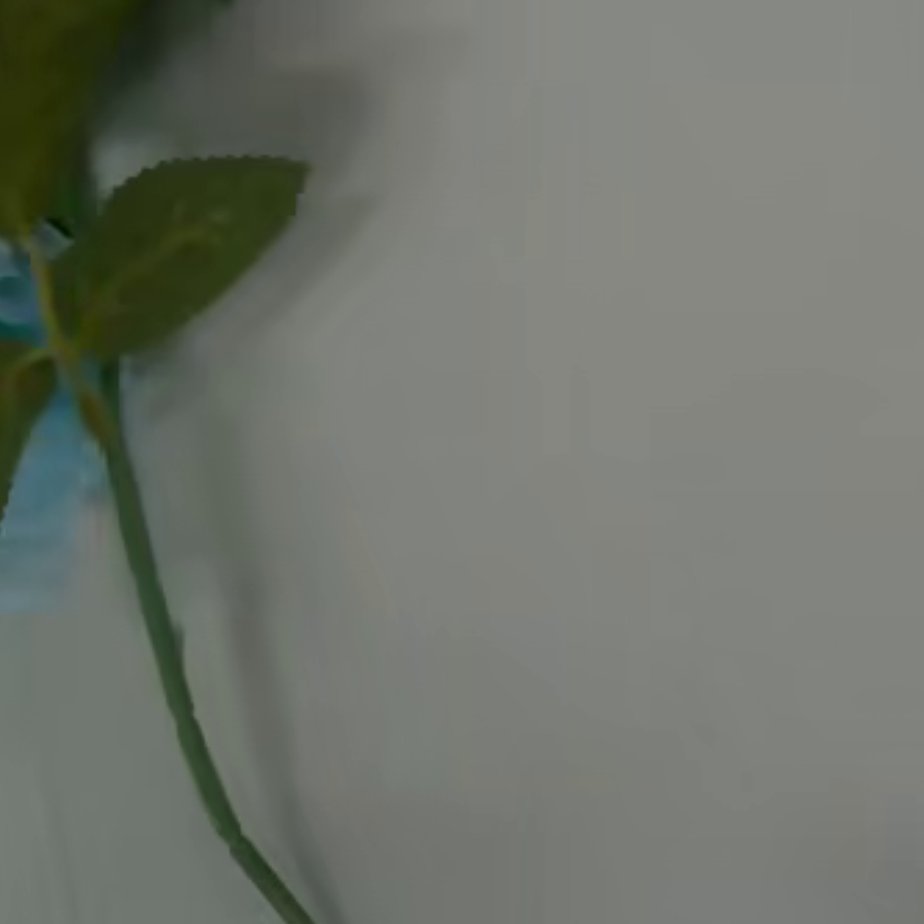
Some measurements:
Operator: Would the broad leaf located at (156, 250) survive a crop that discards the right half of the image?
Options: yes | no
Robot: yes
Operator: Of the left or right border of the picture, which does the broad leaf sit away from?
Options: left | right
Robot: right
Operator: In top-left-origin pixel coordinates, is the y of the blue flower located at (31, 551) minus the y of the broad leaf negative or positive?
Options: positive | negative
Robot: positive
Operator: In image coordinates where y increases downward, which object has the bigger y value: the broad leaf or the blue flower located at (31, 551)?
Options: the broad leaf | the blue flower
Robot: the blue flower
